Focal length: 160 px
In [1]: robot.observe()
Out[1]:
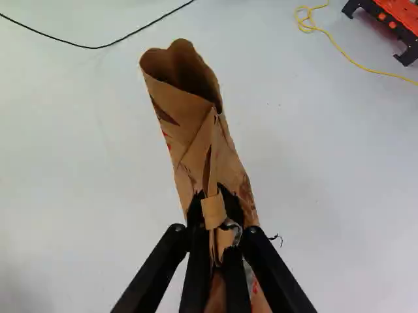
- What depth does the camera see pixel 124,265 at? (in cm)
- 71 cm.
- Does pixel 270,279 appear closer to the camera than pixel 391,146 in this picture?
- Yes.
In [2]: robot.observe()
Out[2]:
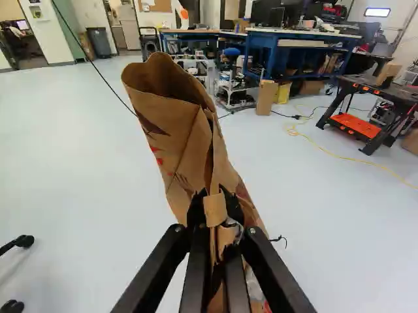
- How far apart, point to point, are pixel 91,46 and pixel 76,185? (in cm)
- 647 cm.
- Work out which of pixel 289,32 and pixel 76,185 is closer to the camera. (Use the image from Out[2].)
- Pixel 76,185.
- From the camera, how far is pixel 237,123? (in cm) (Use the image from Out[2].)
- 214 cm.
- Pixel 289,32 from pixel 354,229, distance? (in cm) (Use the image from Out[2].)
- 216 cm.
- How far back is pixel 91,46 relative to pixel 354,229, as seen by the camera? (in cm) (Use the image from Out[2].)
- 408 cm.
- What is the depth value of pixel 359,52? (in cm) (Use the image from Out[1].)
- 114 cm.
